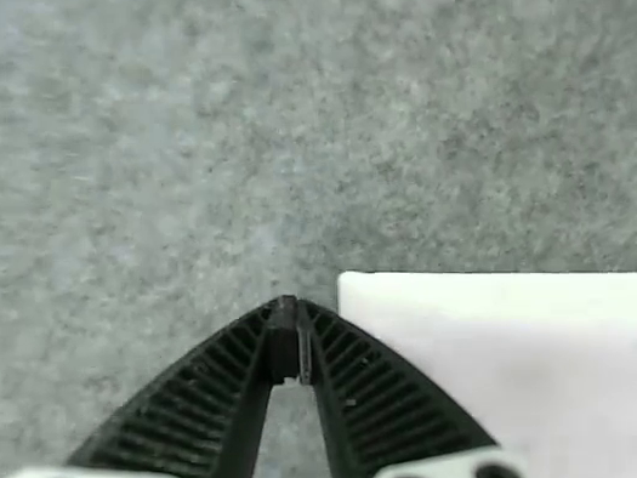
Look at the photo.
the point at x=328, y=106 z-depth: 12.7 centimetres
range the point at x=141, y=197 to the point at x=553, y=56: 10.1 centimetres
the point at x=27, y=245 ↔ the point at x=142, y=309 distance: 3.1 centimetres
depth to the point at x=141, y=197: 13.0 centimetres
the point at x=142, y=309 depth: 13.6 centimetres
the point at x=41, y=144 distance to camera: 12.7 centimetres
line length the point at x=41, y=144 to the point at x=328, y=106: 6.6 centimetres
